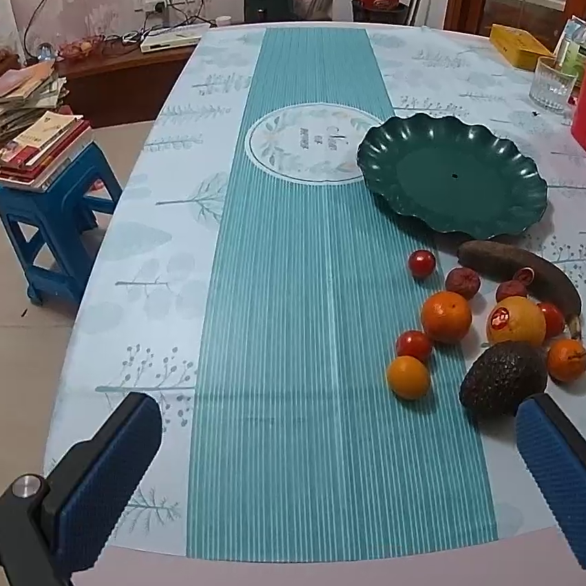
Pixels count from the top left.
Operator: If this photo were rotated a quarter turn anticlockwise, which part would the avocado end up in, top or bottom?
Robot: top
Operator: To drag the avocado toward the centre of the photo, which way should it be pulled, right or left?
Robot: left
